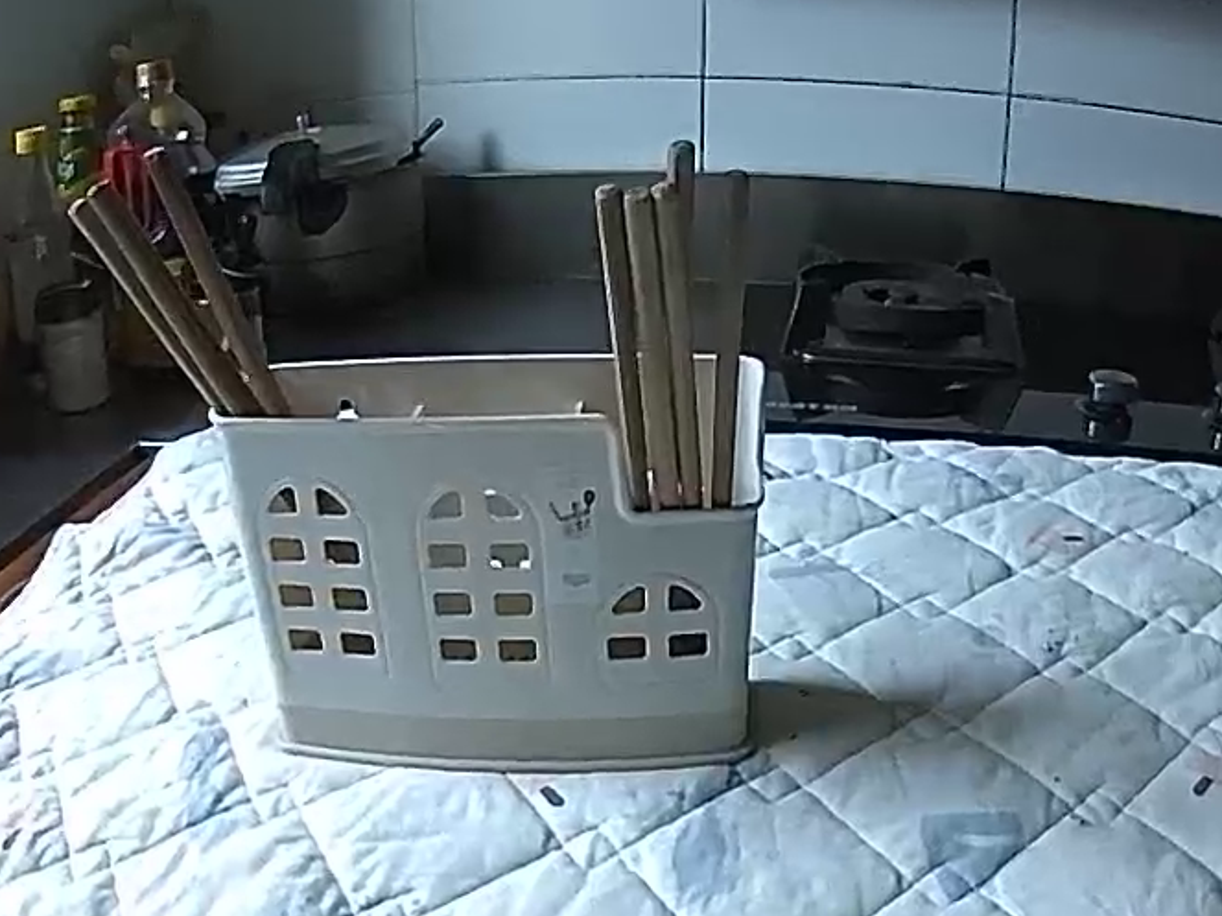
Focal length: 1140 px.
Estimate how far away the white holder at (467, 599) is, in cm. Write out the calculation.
Physical span: about 18.3 cm
Opposite edges: (247, 563), (752, 563)
Span in pixels = 752 - 247 = 505 px
Distance from the camera = focal length * physical span / span in pixels = 1140 * 18.3 / 505 = 41.3 cm
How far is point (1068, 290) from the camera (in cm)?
115.6
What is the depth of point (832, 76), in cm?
109.5
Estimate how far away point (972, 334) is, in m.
0.930
